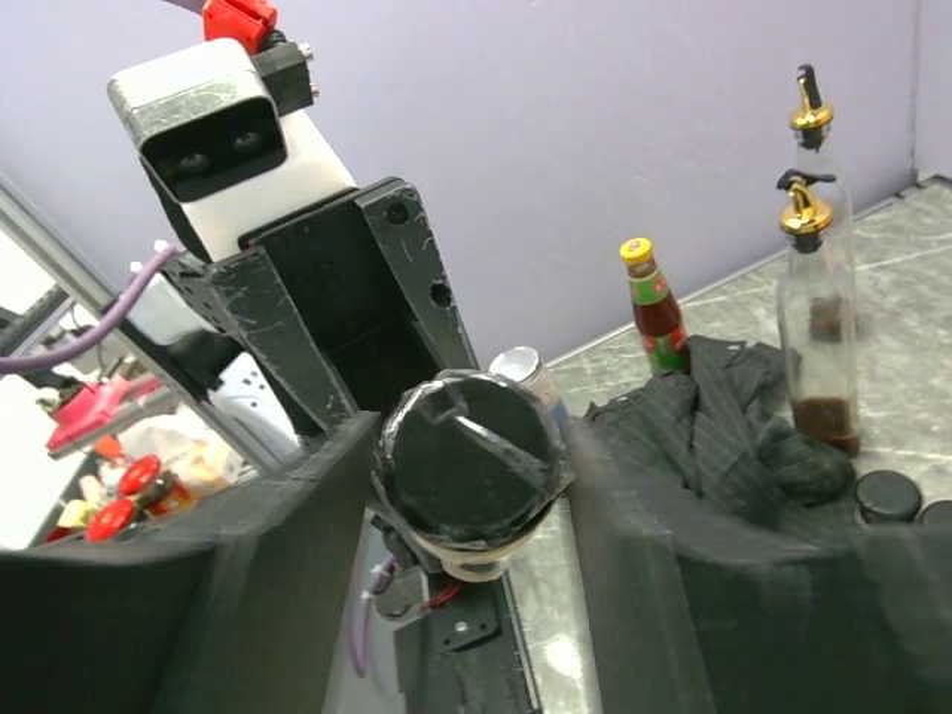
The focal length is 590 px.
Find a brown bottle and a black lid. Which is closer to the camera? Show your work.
Brown bottle: at (659, 320), depth ~ 64.7 cm
Black lid: at (887, 494), depth ~ 40.9 cm
Comparison: 40.9 < 64.7
Closer: black lid
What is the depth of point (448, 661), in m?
0.565
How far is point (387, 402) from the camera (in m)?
0.239
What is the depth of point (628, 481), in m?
0.097
